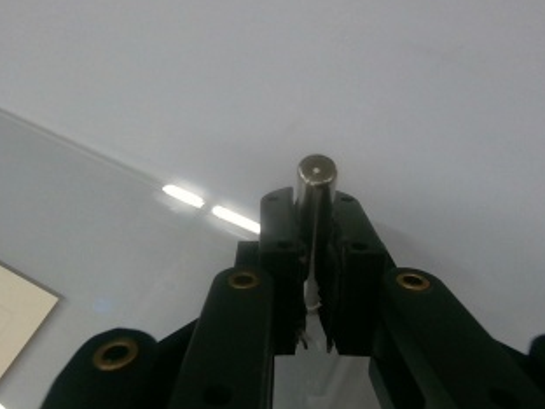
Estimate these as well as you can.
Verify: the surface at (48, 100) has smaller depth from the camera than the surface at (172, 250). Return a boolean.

False

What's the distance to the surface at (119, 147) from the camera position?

About 16.1cm from the camera.

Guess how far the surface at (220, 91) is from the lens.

The surface at (220, 91) sits about 17.3cm away.

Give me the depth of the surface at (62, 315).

I'd say 12.1cm.

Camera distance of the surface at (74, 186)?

It's 15.2cm away.

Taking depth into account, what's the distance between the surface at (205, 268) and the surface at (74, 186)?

6.9cm

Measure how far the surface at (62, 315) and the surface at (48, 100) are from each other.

Straight line: 11.5cm.

